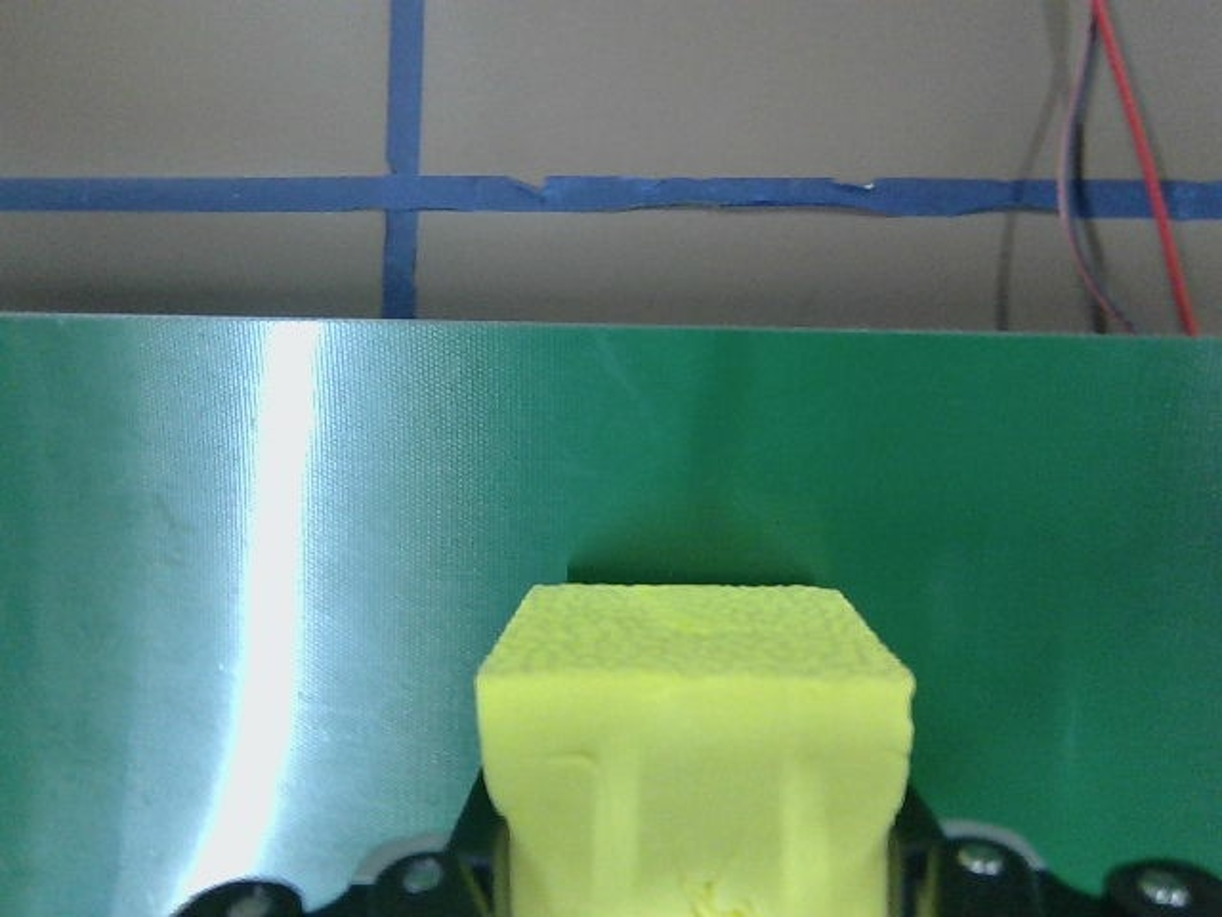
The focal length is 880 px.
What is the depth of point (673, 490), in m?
0.182
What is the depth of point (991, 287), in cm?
23.5
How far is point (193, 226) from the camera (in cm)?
26.2
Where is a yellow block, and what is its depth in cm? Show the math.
Pixel: (697, 746)
Endpoints: (482, 750), (909, 750)
Apparent size = 909 − 482 = 427 px
Physical size ≈ 6.1 cm
Depth = focal length × physical size ÷ apparent size = 880 × 6.1 ÷ 427 = 12.6 cm
